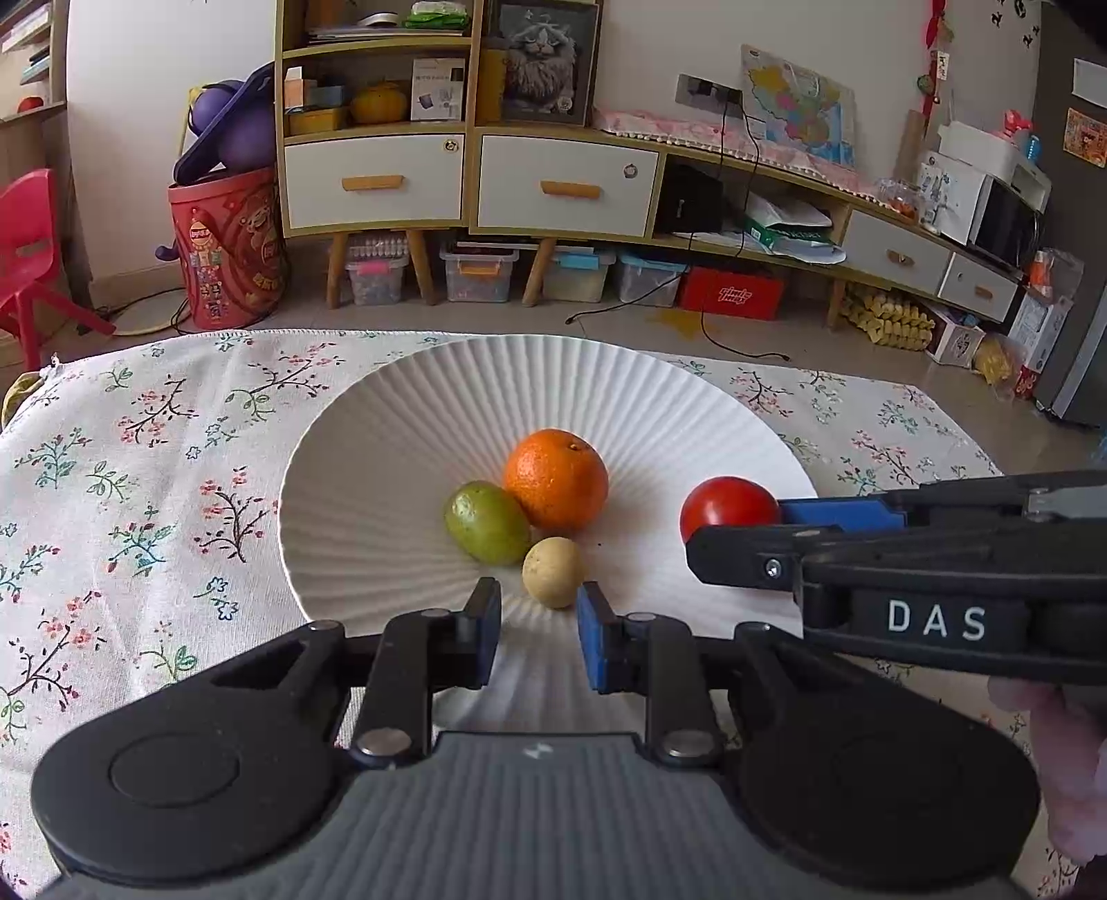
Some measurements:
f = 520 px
> the orange tomato-like fruit at <555, 473>, width
Answer in centimetres. Round it.
The orange tomato-like fruit at <555, 473> measures 4 centimeters across.
> how far is it the small green fruit at <486, 520> to the orange tomato-like fruit at <555, 473>
Answer in centimetres. Round it.
The distance separating the small green fruit at <486, 520> and the orange tomato-like fruit at <555, 473> is roughly 3 centimeters.
